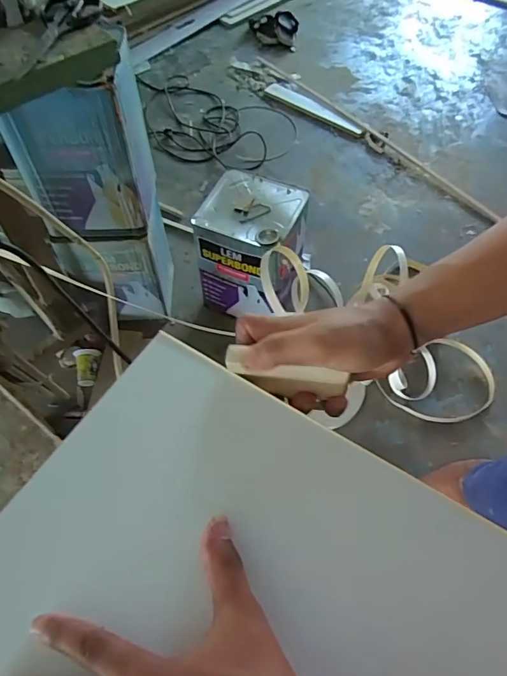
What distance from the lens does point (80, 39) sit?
0.589 meters

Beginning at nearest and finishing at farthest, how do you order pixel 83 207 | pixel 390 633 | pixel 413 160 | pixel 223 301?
pixel 390 633 < pixel 83 207 < pixel 223 301 < pixel 413 160

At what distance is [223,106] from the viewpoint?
1.973m

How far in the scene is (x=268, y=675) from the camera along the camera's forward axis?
0.228 metres

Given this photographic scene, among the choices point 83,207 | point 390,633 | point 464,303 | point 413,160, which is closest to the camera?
point 390,633

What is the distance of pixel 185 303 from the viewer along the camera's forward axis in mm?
1415

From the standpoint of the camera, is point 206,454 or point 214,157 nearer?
point 206,454

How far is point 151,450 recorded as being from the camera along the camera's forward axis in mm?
328

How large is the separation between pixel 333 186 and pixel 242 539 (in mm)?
1623

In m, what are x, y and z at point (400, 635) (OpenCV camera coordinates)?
(0.085, 0.173, 0.269)

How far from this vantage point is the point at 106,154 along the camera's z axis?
3.036 ft

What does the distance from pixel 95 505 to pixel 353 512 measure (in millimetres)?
170

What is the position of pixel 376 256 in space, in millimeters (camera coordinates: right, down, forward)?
(347, -229, 1309)

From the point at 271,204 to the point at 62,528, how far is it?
1.007 metres

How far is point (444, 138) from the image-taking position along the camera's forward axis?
1881mm

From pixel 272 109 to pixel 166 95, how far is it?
1.481 feet

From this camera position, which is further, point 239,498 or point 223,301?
point 223,301

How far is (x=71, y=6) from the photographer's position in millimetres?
611

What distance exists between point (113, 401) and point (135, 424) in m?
0.024

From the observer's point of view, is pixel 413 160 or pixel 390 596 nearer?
pixel 390 596

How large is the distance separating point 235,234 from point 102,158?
34.1cm

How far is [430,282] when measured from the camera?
32.1 cm

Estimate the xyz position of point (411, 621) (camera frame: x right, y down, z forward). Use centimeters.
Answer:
(9.3, 16.7, 27.4)
